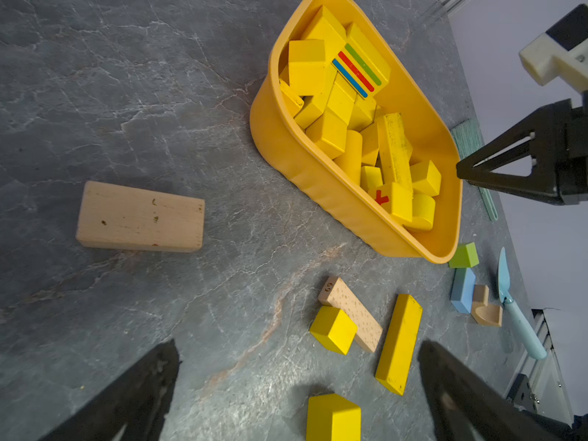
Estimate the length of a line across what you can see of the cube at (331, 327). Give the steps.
Real size ≈ 3.5 cm
Edge pixels: (315, 319), (353, 338)
Apparent size = √((353 − 315)² + (338 − 319)²) = 42 px
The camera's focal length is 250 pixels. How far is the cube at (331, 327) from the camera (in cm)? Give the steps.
Depth = focal length × real size / apparent size = 250 × 3.5 / 42 = 20.8 cm
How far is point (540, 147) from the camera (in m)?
0.182
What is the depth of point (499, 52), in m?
0.527
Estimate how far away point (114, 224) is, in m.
0.129
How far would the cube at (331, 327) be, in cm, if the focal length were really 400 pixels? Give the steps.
Depth = focal length × real size / apparent size = 400 × 3.5 / 42 = 33.3 cm
